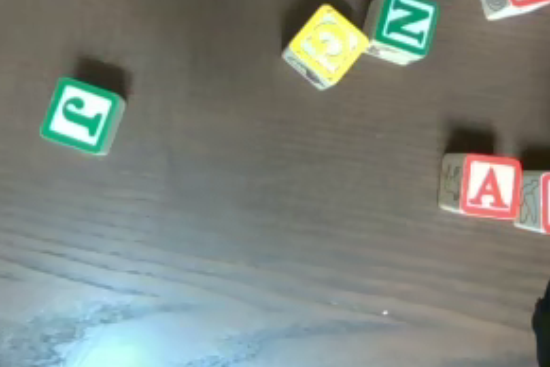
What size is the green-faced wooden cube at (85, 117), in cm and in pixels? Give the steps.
Physical size ≈ 3.3 cm
Edge pixels: (49, 105), (115, 128)
Apparent size = sqrt((115 - 49)^2 + (128 - 105)^2) = 70 px
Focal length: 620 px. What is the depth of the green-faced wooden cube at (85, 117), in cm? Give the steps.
Depth = focal length * physical size / apparent size = 620 * 3.3 / 70 = 29.2 cm
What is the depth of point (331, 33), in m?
0.306
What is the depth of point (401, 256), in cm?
32.9
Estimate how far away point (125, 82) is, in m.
0.325
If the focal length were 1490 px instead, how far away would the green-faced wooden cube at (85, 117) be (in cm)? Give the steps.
Depth = focal length * physical size / apparent size = 1490 * 3.3 / 70 = 70.2 cm
